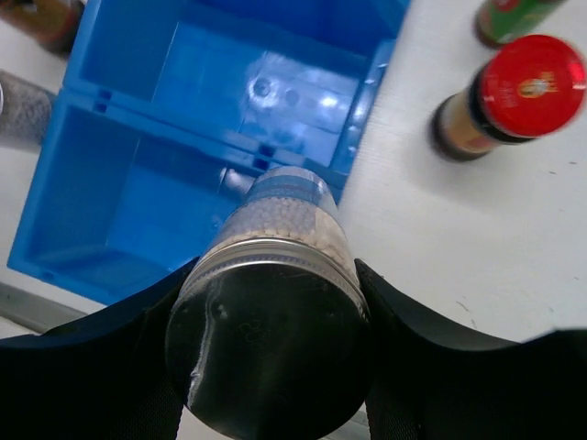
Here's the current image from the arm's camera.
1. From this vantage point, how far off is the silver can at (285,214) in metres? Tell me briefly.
About 0.117 meters.
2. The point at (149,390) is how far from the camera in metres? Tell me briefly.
Depth: 0.089 meters.
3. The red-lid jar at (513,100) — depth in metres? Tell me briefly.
About 0.231 meters from the camera.
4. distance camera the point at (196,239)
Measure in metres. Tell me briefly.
I'd estimate 0.387 meters.
